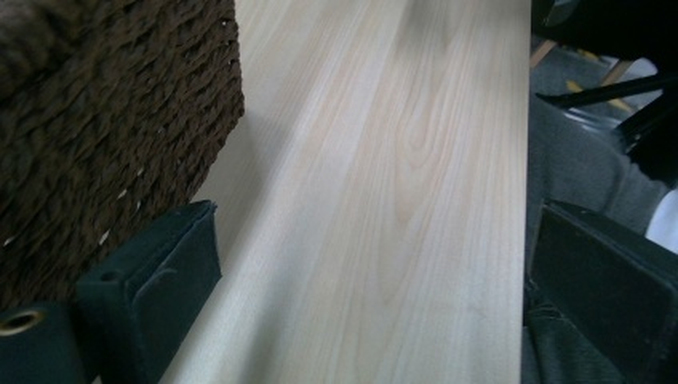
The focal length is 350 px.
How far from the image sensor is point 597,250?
7.1 cm

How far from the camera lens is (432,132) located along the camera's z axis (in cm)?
22.0

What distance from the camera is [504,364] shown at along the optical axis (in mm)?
162

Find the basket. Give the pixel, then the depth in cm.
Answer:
(104,120), 9.3 cm

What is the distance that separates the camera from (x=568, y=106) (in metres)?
1.195

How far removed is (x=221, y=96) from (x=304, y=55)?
8.8 centimetres

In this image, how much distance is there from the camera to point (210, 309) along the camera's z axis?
0.150 meters

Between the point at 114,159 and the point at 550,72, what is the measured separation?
5.152 ft

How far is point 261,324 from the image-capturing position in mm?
152

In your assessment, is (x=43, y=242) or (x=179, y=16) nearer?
(x=43, y=242)

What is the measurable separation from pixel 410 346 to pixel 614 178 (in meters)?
0.263

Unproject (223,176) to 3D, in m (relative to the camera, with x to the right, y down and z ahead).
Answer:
(-0.060, -0.008, 0.179)

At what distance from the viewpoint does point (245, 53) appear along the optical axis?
22.1 cm

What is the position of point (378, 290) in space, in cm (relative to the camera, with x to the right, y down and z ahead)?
(1.9, 4.8, 16.8)

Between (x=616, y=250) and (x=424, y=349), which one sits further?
(x=424, y=349)

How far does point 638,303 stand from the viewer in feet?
0.203

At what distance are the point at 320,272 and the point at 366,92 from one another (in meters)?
0.122

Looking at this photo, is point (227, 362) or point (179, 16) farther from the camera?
point (227, 362)
